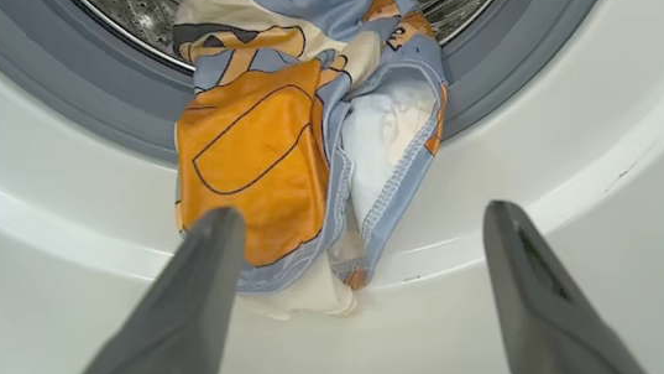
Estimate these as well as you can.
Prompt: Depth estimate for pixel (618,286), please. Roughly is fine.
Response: Looks like 35 centimetres.

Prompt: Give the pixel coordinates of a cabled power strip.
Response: This image doesn't seem to have a cabled power strip in it.

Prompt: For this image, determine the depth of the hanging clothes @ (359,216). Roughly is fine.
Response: The camera is 30 centimetres from the hanging clothes @ (359,216).

